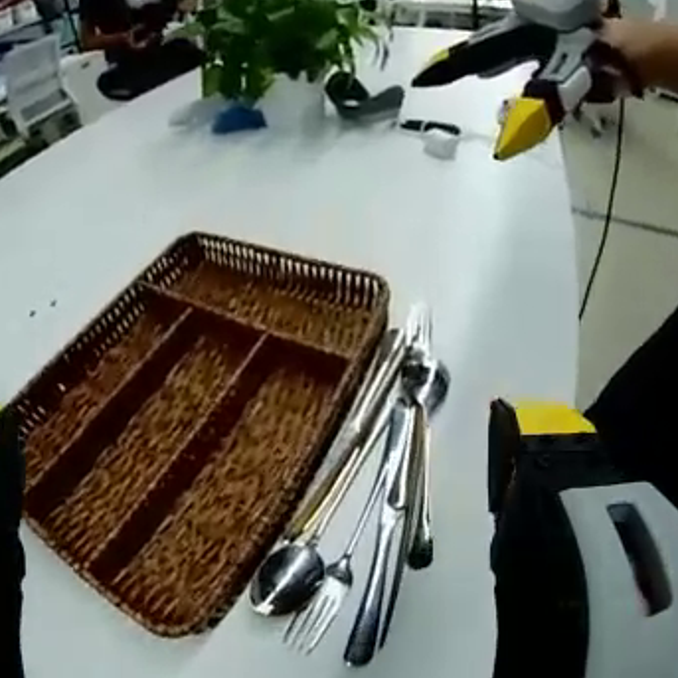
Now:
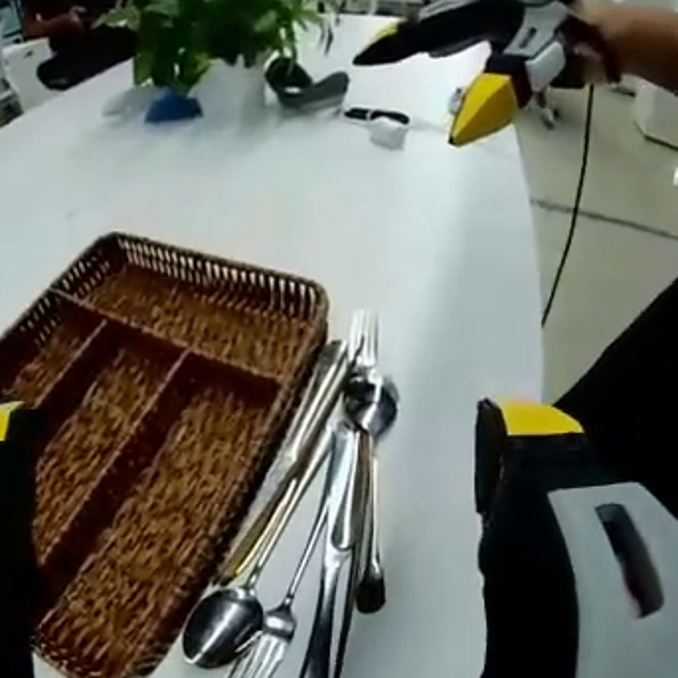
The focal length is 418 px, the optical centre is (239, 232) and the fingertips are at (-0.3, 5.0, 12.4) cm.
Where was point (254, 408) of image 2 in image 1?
[322, 385]
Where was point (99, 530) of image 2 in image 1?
[179, 493]
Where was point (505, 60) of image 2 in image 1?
[540, 85]
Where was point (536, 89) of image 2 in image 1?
[569, 108]
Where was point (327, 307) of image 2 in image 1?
[388, 298]
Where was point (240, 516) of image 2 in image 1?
[307, 479]
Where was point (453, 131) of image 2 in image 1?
[497, 147]
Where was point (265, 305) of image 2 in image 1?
[332, 297]
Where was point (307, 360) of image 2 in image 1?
[370, 344]
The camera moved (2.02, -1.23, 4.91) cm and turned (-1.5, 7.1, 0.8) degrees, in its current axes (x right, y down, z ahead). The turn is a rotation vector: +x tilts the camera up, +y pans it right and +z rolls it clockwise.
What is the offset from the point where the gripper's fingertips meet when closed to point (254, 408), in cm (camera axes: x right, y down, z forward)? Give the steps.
Same point in image 1: (322, 385)
Lens distortion: small
Without the rotation = (322, 385) rotated by (1.5, -7.1, -0.8) degrees = (271, 369)
Disparity in y = 369 - 408 = -39 px
Pixels from centre = 369 - 232 = 137 px
Depth = (focal length * move down - pixels from centre * move ahead) / disparity = (418 * (-1.23) - 137 * 4.91) / (-39) = (-514.14 - 672.67) / (-39) = -1186.81 / (-39) = 30.4 cm
Right of the camera ≈ 1.1 cm
Down from the camera ≈ 13.7 cm
From the fingertips = (right, down, depth) - fingertips = (1.1, 13.7, 30.4) - (-0.3, 5.0, 12.4) = (1.4, 8.7, 18.0) cm
Would closing now pinch that exact spot? no
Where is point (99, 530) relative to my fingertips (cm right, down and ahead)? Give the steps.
Same point in image 1: (179, 493)
Lens distortion: too large to triangulate
Depth ≈ 22.7 cm
Right of the camera ≈ -9.9 cm
Down from the camera ≈ 21.0 cm
From the fingertips = (right, down, depth) - fingertips = (-9.9, 21.0, 22.7) - (-0.3, 5.0, 12.4) = (-9.6, 16.0, 10.3) cm
Would closing now pinch that exact spot? no
